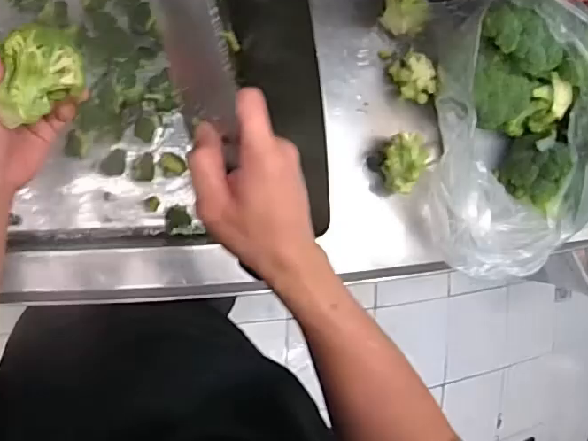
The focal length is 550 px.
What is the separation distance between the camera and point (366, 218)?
78.0cm

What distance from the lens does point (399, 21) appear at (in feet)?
2.344

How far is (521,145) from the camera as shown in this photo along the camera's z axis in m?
0.770

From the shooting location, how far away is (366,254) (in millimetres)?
789

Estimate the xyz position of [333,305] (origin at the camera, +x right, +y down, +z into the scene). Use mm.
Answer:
(32, 64, 414)

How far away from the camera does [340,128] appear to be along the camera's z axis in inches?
28.93

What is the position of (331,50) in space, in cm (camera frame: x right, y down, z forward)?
(6.1, -22.6, 72.6)

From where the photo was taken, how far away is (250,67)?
104.3 cm

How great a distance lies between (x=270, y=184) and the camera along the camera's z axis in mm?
362

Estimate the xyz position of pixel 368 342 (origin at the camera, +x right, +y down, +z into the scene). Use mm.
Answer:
(62, 93, 419)

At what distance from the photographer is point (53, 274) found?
595mm

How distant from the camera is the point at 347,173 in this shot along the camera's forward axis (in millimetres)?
752
